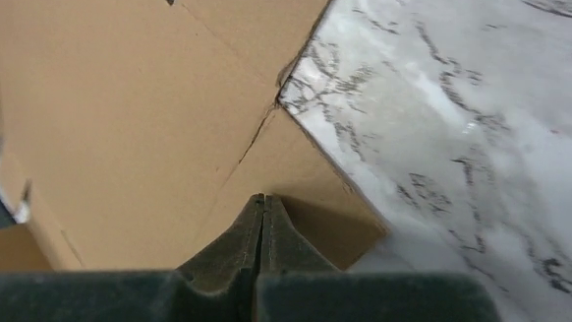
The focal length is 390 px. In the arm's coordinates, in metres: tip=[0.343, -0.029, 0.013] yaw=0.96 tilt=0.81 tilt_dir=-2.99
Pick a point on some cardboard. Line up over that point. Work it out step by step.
Cardboard: pixel (146, 32)
Spot straight below the gripper: (278, 198)
Offset right in the image ≈ -0.075 m
Offset up in the image ≈ 0.063 m
Image right, in the arm's axes = (cos(yaw), sin(yaw)) = (cos(0.96), sin(0.96)) = (0.574, 0.819)
Image up, in the arm's axes = (-sin(yaw), cos(yaw)) = (-0.819, 0.574)
Move = offset right · image right + offset up · image up = -0.075 · (0.574, 0.819) + 0.063 · (-0.819, 0.574) = (-0.095, -0.025) m
Goal = tip + move = (0.343, -0.029) + (-0.095, -0.025) = (0.248, -0.054) m
Distance to move = √((-0.095)² + (-0.025)²) = 0.098 m
Lined up before moving (within 0.02 m)? 0.098 ≥ 0.02, so no
